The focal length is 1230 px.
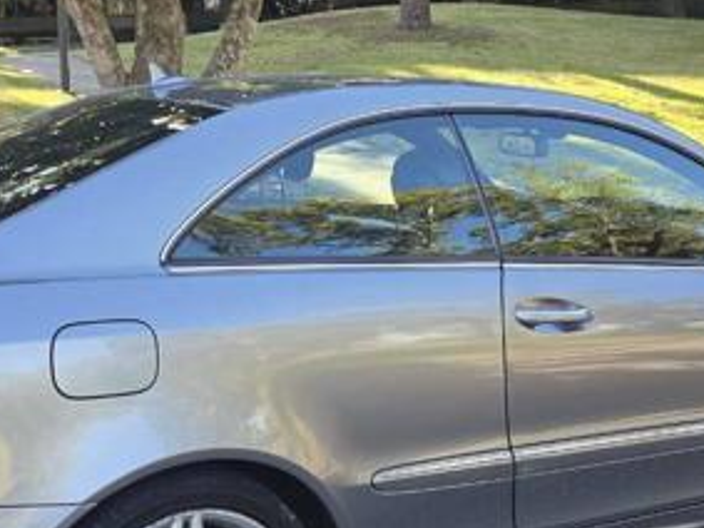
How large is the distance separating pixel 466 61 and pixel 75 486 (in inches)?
749

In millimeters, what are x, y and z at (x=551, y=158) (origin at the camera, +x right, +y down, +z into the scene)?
(556, -296, 3480)

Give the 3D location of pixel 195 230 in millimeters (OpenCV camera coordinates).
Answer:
(-357, -76, 2787)

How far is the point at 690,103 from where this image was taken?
16.3m

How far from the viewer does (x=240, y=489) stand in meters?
2.72

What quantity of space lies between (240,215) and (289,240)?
135mm

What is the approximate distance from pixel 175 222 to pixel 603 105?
4.84ft

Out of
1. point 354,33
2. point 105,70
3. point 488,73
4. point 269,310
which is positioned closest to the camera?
point 269,310

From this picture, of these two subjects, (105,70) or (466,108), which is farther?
(105,70)

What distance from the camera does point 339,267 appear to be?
293cm

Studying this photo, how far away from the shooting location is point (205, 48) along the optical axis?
2244 centimetres

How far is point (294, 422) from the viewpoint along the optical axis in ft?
9.02

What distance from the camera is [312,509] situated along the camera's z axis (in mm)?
2899

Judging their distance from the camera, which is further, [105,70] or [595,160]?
[105,70]

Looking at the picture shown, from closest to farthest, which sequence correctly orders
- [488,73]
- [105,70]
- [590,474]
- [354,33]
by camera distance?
[590,474] → [105,70] → [488,73] → [354,33]

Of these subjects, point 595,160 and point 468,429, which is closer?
point 468,429

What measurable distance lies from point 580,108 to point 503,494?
3.76 ft

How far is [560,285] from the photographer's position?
3.22 meters

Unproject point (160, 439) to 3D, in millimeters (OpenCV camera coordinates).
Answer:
(-400, 366, 2557)

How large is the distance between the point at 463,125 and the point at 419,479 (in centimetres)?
96

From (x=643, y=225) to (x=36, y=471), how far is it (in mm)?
1899

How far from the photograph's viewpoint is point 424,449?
9.75 ft

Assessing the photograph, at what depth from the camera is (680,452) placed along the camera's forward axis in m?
3.45
